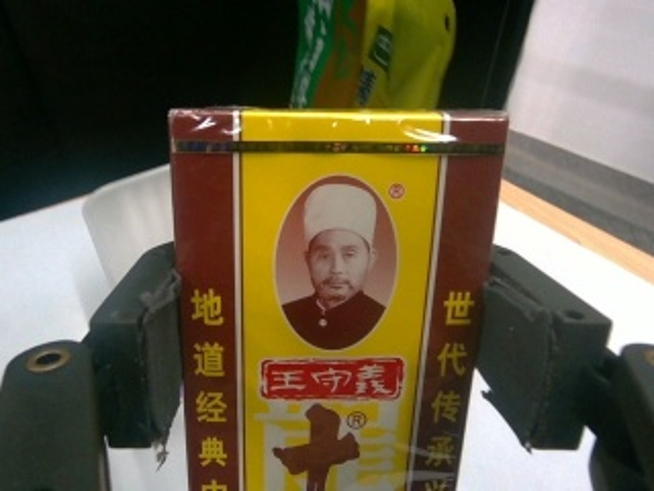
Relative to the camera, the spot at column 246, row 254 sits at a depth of 8 cm.
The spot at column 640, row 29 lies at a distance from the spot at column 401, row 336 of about 164 cm.
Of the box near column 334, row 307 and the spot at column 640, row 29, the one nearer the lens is the box near column 334, row 307.
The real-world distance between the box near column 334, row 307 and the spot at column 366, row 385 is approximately 2 cm.
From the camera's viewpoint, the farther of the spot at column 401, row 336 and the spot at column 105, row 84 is the spot at column 105, row 84.
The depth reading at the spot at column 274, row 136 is 8 cm.
